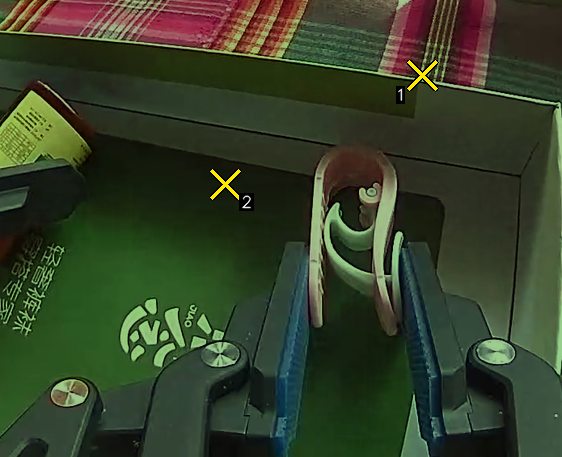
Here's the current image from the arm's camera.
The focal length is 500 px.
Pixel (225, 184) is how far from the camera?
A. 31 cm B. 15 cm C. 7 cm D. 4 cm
B
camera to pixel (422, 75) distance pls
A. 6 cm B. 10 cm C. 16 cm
C
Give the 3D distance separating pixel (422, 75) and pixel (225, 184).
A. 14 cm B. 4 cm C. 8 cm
C
